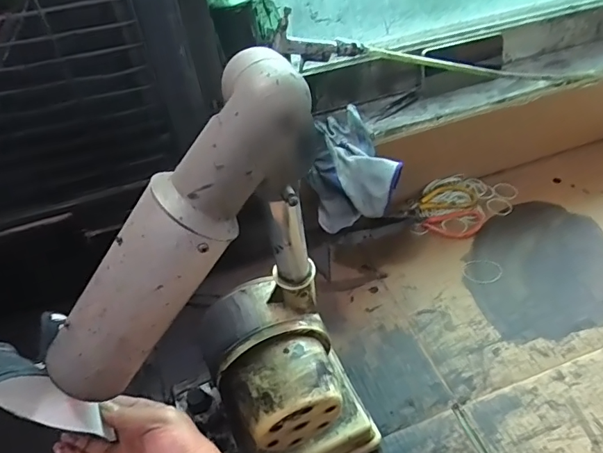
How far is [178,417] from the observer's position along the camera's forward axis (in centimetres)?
39.0

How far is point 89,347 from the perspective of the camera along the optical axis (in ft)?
1.051

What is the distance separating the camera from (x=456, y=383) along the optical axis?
60.8cm

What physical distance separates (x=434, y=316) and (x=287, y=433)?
0.320m

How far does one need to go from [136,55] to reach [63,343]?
1.093 ft

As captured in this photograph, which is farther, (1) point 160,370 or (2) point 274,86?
(1) point 160,370

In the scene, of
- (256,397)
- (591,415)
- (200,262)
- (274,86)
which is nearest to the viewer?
(274,86)

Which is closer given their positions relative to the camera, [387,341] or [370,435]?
[370,435]

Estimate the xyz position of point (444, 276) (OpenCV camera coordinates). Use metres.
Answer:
(0.223, 0.078, 0.733)

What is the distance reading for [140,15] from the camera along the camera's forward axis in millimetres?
494

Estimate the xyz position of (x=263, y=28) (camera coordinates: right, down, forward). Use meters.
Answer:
(-0.052, -0.270, 0.639)

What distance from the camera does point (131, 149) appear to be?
2.021 ft

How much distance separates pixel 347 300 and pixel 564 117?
1.710ft

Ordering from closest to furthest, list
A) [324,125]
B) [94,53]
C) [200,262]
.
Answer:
[200,262] → [94,53] → [324,125]

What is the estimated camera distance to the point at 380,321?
26.78 inches

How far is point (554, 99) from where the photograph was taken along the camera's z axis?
0.812m

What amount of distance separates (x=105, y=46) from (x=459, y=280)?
1.896ft

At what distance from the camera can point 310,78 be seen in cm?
75.4

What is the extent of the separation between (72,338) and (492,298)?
1.914 ft

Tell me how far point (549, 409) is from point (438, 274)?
23.7 centimetres

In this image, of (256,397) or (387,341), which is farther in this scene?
(387,341)

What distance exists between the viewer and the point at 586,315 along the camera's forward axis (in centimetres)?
67.6

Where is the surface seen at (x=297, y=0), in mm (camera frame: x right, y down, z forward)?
(-6, -338, 700)
